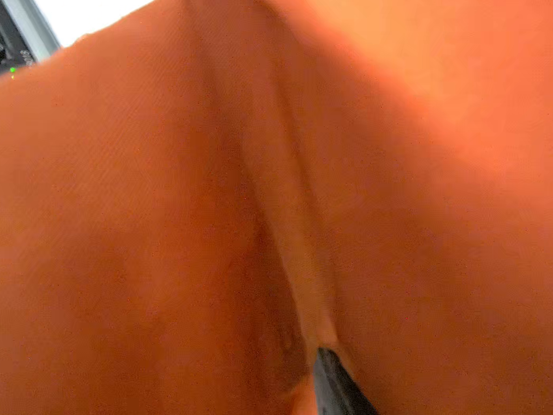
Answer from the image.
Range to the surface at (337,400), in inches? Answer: 2.8 inches
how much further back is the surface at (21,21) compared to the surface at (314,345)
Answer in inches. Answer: 4.6 inches
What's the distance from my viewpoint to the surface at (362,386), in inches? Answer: 3.5 inches
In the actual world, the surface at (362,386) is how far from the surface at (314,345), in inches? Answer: 0.8 inches
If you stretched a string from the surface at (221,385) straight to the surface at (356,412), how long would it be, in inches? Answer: 1.7 inches
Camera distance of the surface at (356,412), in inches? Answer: 2.5 inches
